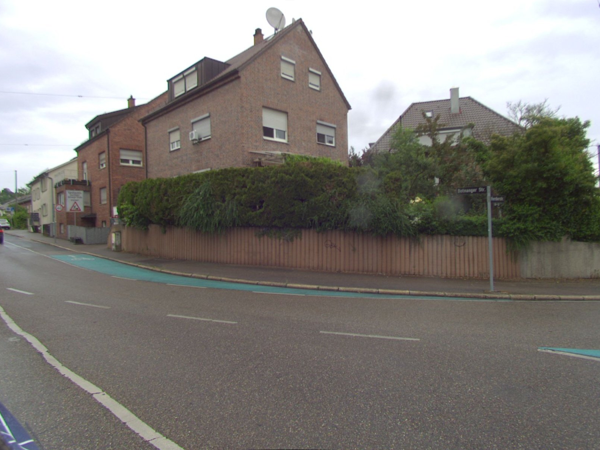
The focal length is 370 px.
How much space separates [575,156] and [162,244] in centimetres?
1786

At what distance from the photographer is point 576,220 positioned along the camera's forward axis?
14761 millimetres

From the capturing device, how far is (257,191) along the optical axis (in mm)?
14908

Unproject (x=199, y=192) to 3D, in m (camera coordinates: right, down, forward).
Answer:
(-4.27, -1.36, 15.74)

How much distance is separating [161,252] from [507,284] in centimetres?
1505

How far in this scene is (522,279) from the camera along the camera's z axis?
46.6 ft

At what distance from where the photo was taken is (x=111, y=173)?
28940 millimetres

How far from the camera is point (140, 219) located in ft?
63.4

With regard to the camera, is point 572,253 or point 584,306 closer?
point 584,306

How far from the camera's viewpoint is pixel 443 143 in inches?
950

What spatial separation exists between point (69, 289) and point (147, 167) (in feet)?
54.3

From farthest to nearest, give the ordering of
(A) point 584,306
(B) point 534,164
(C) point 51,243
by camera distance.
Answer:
(C) point 51,243
(B) point 534,164
(A) point 584,306

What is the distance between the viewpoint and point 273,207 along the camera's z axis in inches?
577

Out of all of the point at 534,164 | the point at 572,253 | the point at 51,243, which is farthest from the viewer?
the point at 51,243

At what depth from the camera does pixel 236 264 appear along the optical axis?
15.7m

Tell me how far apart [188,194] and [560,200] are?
14.8 metres

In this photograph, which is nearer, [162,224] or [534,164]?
[534,164]

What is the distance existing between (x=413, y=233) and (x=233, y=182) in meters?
7.37

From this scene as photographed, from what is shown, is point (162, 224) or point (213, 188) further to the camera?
point (162, 224)

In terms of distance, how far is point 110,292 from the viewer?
31.6 feet

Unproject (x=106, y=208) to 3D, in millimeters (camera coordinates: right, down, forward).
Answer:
(-15653, -1300, 29949)

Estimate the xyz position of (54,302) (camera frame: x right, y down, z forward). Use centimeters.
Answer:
(-531, 164, 800)

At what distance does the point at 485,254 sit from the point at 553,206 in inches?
121
